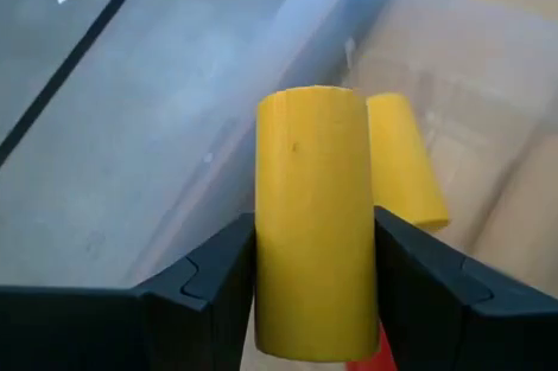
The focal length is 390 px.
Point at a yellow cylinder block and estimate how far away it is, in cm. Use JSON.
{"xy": [317, 317], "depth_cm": 8.0}
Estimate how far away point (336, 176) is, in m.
0.09
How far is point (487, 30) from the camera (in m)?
0.21
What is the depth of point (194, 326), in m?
0.05
